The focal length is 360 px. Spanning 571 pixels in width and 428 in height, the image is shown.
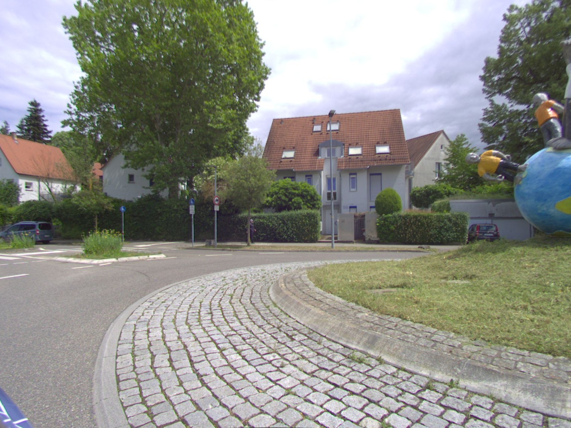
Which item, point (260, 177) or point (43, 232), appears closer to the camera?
point (260, 177)

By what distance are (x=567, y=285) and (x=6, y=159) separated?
51.5m

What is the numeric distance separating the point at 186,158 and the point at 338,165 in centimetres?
1271

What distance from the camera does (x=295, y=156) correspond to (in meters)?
31.9

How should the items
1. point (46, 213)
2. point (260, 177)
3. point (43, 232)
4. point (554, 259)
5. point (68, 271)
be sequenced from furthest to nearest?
point (46, 213) > point (43, 232) > point (260, 177) > point (68, 271) > point (554, 259)

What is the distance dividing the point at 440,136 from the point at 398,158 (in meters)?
22.4

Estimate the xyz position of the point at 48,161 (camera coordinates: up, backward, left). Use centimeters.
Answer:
(687, -4648, 3157)

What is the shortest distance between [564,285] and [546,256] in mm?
1310

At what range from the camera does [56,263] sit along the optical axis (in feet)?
47.3

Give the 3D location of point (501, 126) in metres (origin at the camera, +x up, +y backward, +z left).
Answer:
(5.96, -25.51, -15.14)

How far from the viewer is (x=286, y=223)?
86.1 feet

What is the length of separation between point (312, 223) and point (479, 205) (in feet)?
45.0

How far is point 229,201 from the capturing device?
27051mm

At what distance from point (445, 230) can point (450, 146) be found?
25194 mm

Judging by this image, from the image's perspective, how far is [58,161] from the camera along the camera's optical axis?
41773 mm

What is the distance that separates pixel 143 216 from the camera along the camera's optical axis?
28.5 metres

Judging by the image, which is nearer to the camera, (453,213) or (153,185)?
(453,213)

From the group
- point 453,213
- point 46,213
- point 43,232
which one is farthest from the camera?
point 46,213

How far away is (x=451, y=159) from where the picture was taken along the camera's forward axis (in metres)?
45.1

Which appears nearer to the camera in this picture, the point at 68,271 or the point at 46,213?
the point at 68,271

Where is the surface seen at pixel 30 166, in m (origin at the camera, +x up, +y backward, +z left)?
(5.69, -42.76, 31.34)

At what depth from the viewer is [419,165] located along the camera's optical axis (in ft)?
152

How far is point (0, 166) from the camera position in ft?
135
